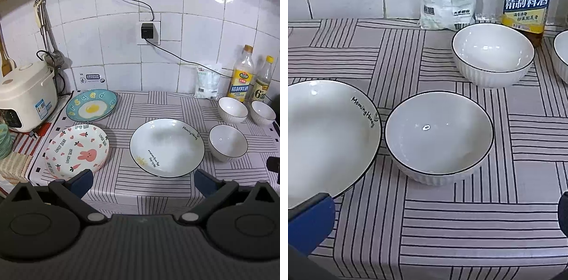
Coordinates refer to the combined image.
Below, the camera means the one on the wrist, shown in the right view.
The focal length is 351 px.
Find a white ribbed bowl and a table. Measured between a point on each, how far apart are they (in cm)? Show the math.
White ribbed bowl: at (438, 139), depth ≈ 42.0 cm
Table: at (567, 166), depth ≈ 42.2 cm
Gap in the image plane ≈ 16.7 cm
Depth gap = 42.2 - 42.0 = 0.2 cm
Total distance = sqrt(gap in the image plane^2 + depth gap^2) = sqrt(16.7^2 + 0.2^2) = 16.7 cm
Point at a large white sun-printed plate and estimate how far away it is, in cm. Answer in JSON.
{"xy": [305, 141], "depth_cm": 42.4}
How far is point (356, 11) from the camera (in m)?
0.63
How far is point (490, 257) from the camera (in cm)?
33.5
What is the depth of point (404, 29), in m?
0.61
